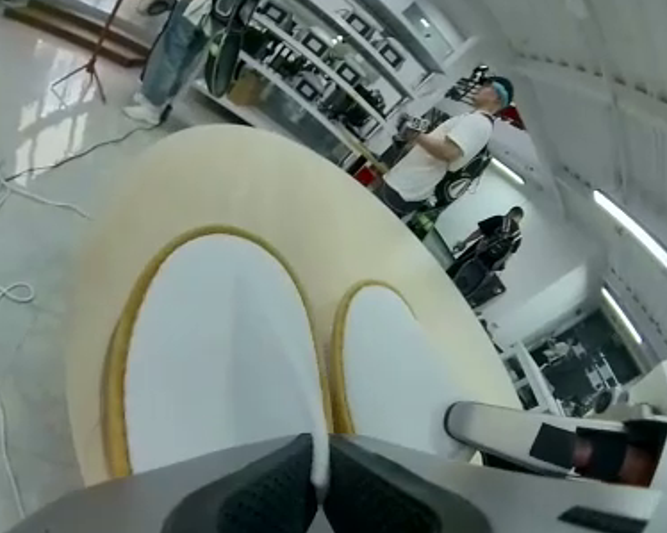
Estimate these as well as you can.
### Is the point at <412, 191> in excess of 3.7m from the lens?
no

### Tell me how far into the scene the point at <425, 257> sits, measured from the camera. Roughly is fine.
0.8m

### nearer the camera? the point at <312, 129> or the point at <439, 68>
the point at <439, 68>

